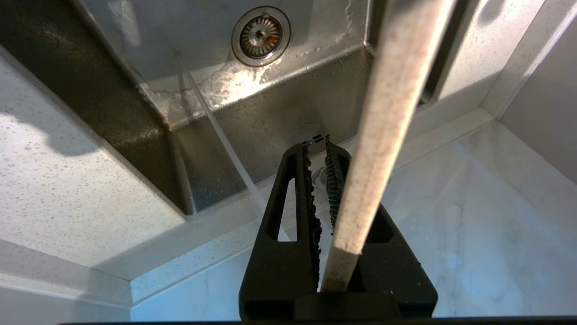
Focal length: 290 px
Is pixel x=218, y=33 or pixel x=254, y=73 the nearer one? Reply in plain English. Pixel x=218, y=33, it seems.
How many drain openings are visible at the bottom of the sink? One drain opening.
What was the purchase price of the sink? The photo cannot tell.
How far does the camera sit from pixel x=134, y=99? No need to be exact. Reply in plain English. 18 in.
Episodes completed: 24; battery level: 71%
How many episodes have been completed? A total of 24 episodes have been completed.
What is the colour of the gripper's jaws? The gripper's jaws are black.
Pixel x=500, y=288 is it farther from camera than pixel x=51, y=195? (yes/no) Yes.
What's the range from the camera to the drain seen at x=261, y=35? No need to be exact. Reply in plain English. Estimated at 21 in.
